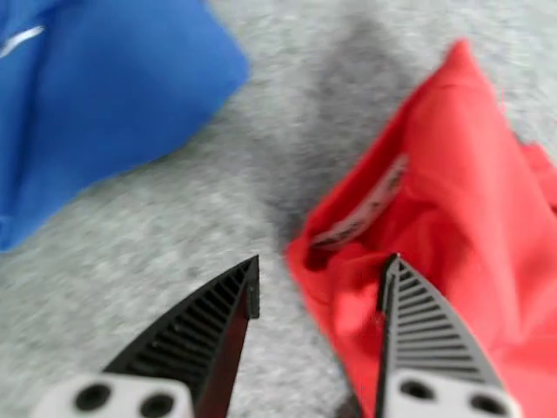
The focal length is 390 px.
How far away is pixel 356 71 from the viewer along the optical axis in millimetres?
194

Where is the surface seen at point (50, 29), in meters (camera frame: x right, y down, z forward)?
(-0.095, -0.076, 0.164)

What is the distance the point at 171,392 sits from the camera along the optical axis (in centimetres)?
7.2

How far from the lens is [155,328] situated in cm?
9.2

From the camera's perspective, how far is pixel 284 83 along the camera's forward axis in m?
0.188

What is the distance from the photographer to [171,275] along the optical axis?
0.172m

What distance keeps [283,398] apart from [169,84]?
5.74 inches

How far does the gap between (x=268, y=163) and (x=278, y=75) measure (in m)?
0.043

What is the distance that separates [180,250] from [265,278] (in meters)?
0.040

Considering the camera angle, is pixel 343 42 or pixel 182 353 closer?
pixel 182 353

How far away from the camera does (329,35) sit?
0.194m

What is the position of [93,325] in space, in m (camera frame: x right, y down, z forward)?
(-0.078, 0.048, 0.166)

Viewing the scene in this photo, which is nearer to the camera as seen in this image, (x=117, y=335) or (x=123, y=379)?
(x=123, y=379)

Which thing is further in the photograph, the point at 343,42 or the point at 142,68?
the point at 343,42

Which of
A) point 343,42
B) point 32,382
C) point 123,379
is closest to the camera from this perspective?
point 123,379

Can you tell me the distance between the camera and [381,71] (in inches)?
7.72

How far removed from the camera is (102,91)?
0.547ft

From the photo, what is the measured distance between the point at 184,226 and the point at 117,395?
10.9 centimetres

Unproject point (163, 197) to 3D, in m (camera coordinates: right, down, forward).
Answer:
(-0.051, -0.006, 0.175)

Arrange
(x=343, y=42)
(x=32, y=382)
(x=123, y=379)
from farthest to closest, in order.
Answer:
(x=343, y=42)
(x=32, y=382)
(x=123, y=379)

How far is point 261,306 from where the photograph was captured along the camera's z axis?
0.580ft
